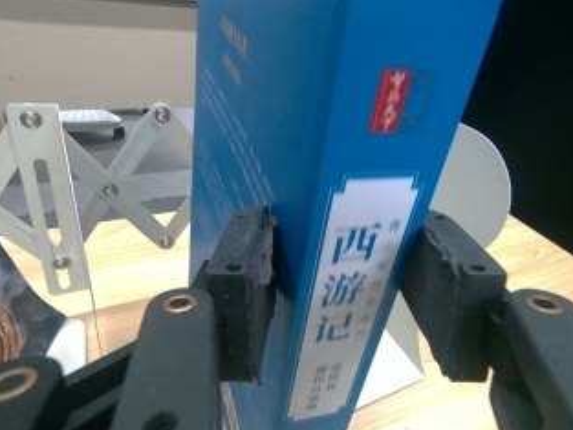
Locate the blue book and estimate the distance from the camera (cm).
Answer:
(335, 180), 7.4 cm

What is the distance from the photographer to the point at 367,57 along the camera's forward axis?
6.4 centimetres

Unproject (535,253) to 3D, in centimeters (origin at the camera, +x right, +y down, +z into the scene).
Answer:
(28.2, 4.4, 44.1)

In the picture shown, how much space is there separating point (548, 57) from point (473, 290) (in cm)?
124.7

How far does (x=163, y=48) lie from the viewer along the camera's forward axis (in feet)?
4.295

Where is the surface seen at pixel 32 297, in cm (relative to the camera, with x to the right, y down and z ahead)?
(-16.4, 5.3, 25.9)

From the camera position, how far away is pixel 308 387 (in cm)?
10.1

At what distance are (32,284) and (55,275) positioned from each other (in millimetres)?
60

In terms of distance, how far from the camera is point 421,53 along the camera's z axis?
0.218 ft

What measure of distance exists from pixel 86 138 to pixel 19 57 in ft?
2.307

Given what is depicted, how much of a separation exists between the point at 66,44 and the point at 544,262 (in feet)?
4.367

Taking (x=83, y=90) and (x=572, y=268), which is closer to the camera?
(x=572, y=268)

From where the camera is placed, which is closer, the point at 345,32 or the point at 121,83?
the point at 345,32

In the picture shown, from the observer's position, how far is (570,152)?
0.984 meters

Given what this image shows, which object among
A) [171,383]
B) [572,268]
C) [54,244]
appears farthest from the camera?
[572,268]

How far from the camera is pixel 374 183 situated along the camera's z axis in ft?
0.251

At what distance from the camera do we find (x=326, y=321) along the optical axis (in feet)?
0.299

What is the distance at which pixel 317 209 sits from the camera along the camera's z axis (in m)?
0.076
